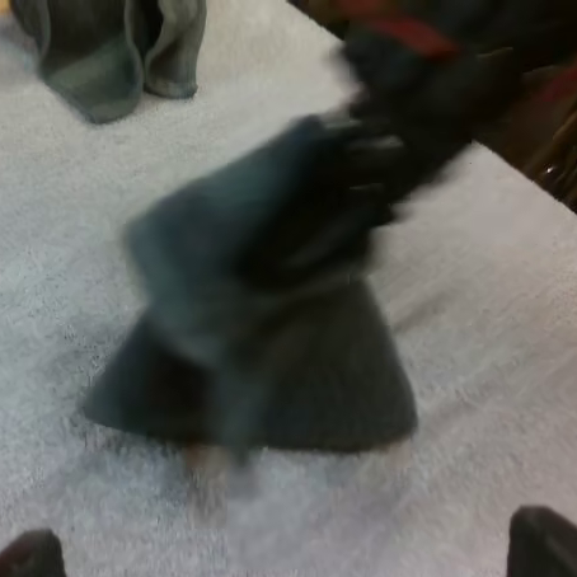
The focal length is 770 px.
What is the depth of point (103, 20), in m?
0.607
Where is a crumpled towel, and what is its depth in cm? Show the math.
Pixel: (107, 52)
Opposite edges: (38, 62), (196, 62)
Size in the image = 196 − 38 = 158 px
True size ≈ 12.3 cm
Depth = focal length × true size ÷ size in the image = 770 × 12.3 ÷ 158 = 59.9 cm
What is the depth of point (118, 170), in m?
0.566
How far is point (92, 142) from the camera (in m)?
0.578
